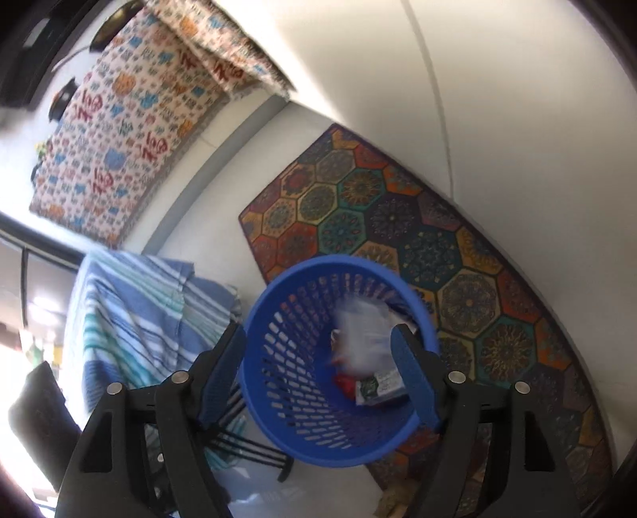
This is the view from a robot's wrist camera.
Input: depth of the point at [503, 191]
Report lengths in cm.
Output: Approx. 22.1 cm
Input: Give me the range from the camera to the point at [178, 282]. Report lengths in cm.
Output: Approx. 47.6 cm
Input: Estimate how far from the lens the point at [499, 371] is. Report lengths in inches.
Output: Approx. 13.0 in
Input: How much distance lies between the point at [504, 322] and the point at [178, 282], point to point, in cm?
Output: Approx. 67.1 cm
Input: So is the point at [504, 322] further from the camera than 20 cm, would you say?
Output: Yes
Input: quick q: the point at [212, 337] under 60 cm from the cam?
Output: Yes
